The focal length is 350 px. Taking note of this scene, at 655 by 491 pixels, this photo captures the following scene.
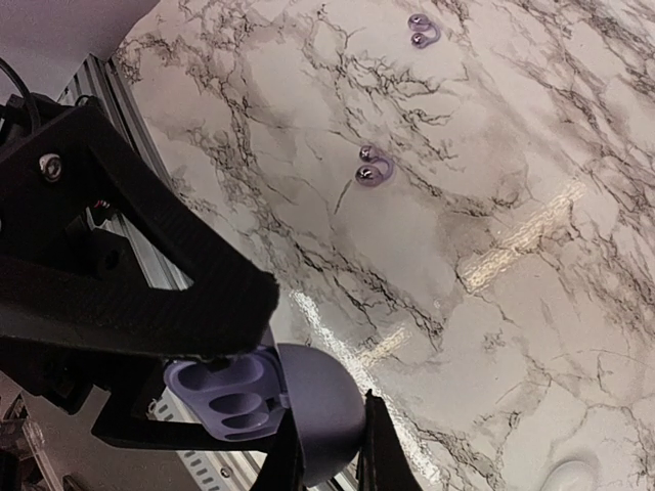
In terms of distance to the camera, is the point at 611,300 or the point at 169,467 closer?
the point at 611,300

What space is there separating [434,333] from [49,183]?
0.228 m

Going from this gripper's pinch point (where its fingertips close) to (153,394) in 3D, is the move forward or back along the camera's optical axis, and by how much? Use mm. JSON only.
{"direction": "forward", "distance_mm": 37}

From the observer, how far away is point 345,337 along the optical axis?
25.0cm

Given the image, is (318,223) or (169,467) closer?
(318,223)

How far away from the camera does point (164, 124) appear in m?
0.341

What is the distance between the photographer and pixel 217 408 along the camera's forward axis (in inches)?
3.29

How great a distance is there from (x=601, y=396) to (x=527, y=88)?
231mm

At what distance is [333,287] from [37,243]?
20.8 centimetres

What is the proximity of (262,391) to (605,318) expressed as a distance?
0.234m

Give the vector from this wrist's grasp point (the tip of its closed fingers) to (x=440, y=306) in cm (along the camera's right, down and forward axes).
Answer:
(8.1, -0.9, 13.5)

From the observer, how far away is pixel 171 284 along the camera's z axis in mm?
314

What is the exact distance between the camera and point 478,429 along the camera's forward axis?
208mm

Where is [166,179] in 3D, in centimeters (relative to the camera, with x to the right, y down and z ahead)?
(-15.4, -6.4, 33.0)

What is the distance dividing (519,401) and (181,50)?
0.471m

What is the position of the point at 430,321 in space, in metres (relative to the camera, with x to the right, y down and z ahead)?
(0.076, 0.054, 0.230)

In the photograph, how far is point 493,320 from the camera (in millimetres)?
214

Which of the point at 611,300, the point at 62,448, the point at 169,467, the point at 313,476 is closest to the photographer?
the point at 313,476

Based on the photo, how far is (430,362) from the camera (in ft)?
0.743

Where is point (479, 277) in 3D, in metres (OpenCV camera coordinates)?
(0.108, 0.023, 0.221)

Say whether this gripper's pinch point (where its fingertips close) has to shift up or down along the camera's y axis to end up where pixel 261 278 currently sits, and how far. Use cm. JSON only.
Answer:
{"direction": "up", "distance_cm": 4.5}

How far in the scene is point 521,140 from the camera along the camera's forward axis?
0.216 metres

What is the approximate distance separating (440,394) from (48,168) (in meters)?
0.248

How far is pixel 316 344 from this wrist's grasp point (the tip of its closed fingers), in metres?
0.166

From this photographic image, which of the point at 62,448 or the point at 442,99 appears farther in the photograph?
the point at 62,448

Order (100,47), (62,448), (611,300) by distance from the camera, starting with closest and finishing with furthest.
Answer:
(611,300) → (62,448) → (100,47)

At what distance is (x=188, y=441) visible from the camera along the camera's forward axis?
0.370ft
